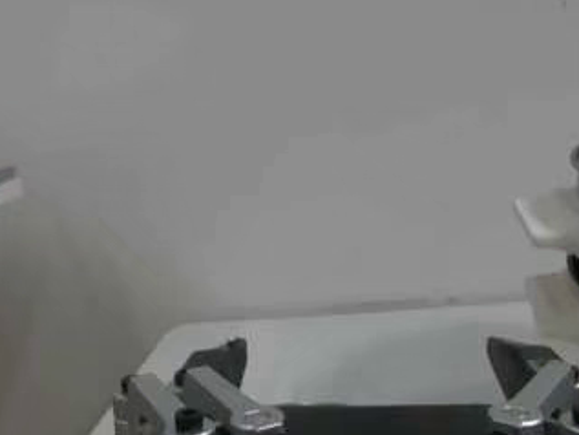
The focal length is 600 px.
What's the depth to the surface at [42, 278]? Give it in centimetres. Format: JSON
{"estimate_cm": 77.5}
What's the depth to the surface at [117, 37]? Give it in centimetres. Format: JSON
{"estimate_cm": 67.6}
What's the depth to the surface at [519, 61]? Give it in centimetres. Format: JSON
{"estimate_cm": 61.3}
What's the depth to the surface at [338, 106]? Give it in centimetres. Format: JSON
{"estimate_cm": 65.8}
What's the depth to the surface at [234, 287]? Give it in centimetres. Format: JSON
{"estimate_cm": 73.8}
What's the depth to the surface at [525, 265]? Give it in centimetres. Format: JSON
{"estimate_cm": 67.5}
